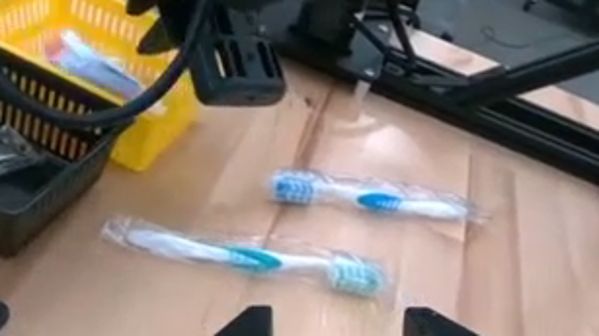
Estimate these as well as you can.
The additional distance from the camera to the surface at (361,221), beyond the surface at (188,258), is 3.1 inches.
In the real scene, the surface at (303,69) and the surface at (361,221) are separated by 7.8 inches, point to point.
The image puts the surface at (582,317) at a depth of 17.6 inches.
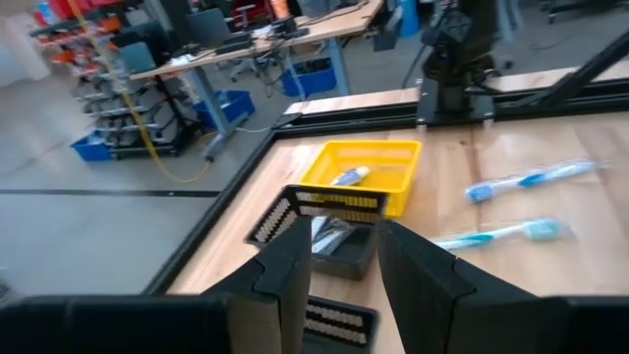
In the real scene, the surface at (81,254) and the surface at (519,73) are separated by 131.6 inches, point to point.
The image puts the surface at (81,254) at a depth of 82.7 inches.
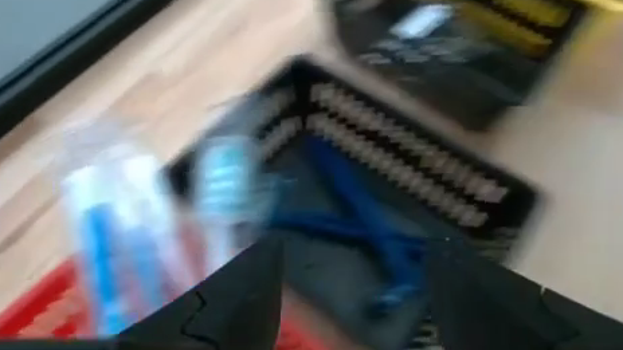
In the real scene, the surface at (398,124) and the surface at (484,246) are separated by 3.1 inches, point to point.
The image puts the surface at (402,235) at a depth of 9.4 inches.
